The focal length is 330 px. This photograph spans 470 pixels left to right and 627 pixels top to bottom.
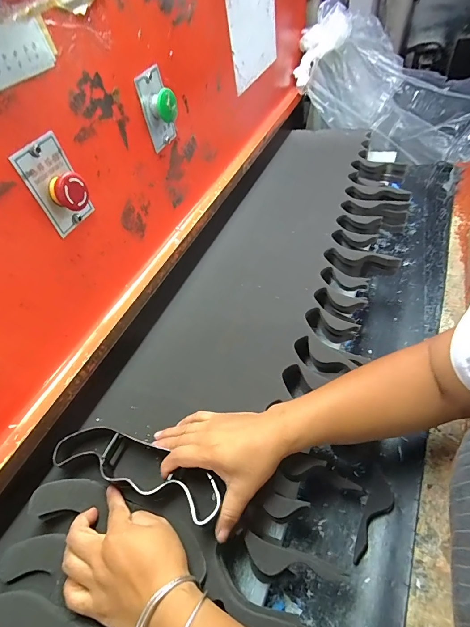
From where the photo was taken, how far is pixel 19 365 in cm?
36.4

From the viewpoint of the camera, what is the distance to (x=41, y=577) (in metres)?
0.314

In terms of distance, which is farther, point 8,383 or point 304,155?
point 304,155

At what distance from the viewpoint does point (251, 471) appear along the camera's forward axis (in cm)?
32.4

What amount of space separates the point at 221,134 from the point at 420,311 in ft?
1.623

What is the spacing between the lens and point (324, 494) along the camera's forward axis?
42.0cm

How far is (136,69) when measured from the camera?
17.35 inches

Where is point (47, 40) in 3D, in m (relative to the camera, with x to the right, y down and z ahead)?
(-0.180, -0.258, 0.332)

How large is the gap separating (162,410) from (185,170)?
1.324 feet

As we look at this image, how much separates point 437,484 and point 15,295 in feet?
1.790

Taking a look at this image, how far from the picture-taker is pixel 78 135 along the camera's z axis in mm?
382

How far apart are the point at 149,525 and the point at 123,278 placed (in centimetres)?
32.9

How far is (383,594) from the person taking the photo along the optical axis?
0.333 meters

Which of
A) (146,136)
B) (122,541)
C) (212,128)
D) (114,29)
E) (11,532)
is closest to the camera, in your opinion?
(122,541)

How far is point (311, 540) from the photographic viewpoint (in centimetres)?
38.6

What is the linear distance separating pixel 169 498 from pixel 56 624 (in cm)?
14.4

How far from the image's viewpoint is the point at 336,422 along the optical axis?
0.340 meters

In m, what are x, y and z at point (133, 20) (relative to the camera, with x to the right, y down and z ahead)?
(-0.122, -0.345, 0.419)

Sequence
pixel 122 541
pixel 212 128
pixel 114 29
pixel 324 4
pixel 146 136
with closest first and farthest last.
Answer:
pixel 122 541 → pixel 114 29 → pixel 146 136 → pixel 212 128 → pixel 324 4

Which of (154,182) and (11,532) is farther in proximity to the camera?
(154,182)

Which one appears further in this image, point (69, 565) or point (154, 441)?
point (154, 441)

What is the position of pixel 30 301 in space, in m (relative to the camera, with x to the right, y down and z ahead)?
(-0.228, -0.011, 0.363)

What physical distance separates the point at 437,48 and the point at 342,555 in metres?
2.306
